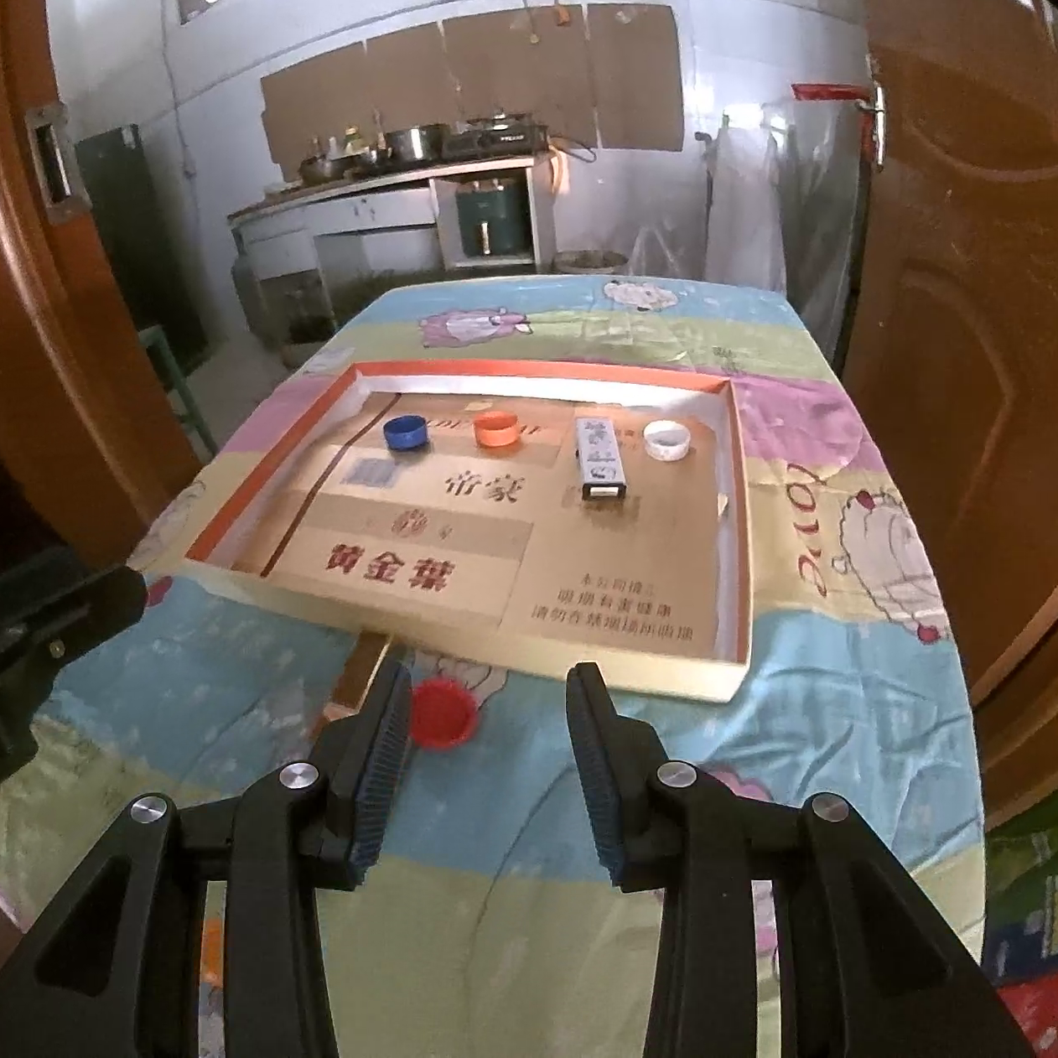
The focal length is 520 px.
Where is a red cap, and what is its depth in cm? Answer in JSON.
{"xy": [443, 715], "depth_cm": 20.7}
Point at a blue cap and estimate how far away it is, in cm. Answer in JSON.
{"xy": [407, 431], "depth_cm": 34.2}
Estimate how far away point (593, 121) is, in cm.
146.9
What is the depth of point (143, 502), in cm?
34.2
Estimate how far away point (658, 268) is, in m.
1.17
